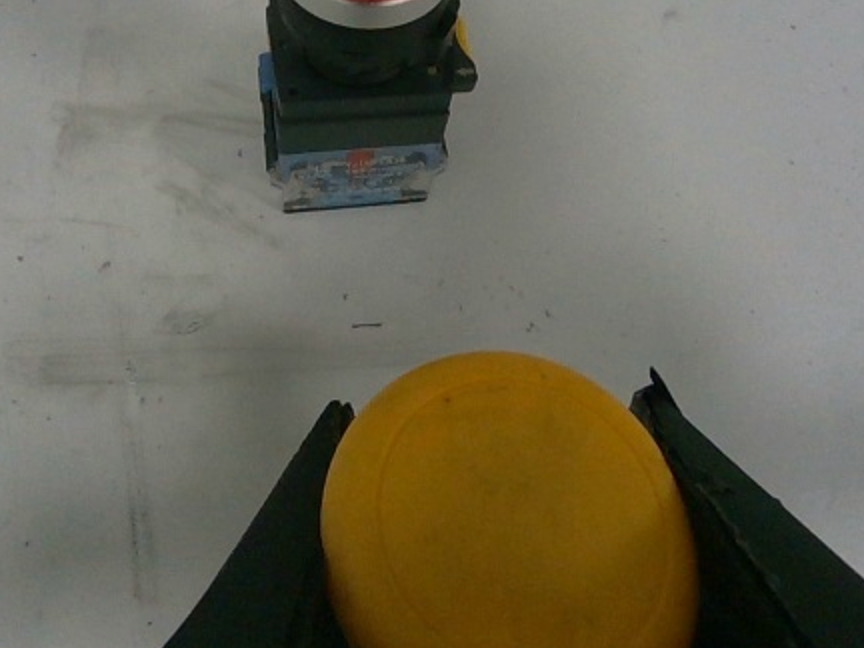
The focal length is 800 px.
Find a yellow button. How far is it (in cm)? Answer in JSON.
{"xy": [507, 537], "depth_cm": 7.1}
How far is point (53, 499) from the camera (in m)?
0.145
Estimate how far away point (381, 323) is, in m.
0.166
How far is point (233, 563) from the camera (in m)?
0.072
